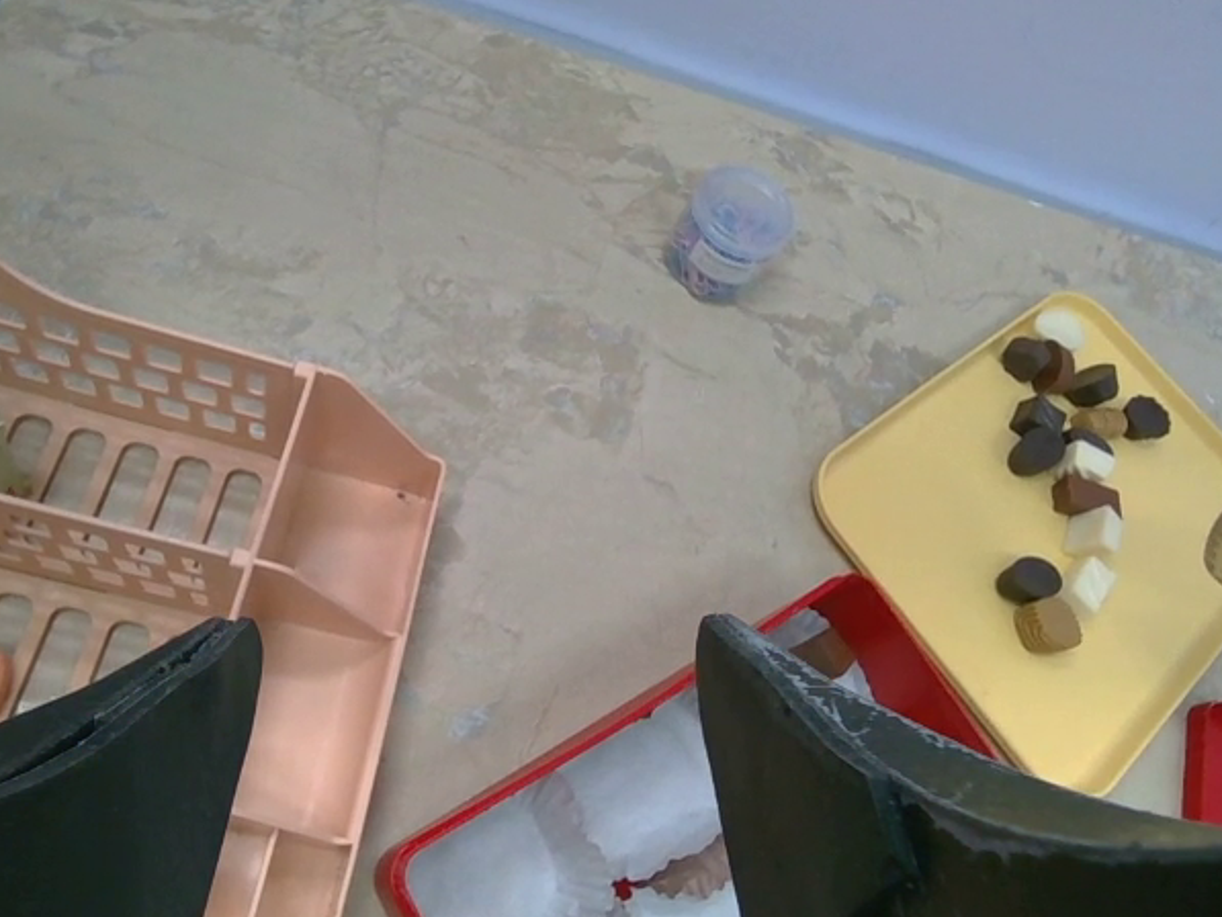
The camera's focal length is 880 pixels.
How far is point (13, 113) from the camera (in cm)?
45.8
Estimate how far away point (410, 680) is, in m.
0.388
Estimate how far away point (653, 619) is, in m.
0.430
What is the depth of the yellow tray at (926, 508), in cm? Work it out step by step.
True size: about 22.3 cm
Edges: (942, 374), (1193, 687)
Size in pixels = sqrt((1193 - 942)^2 + (687 - 374)^2) = 401 px
Distance = focal length * true size / size in pixels = 880 * 22.3 / 401 = 48.9 cm
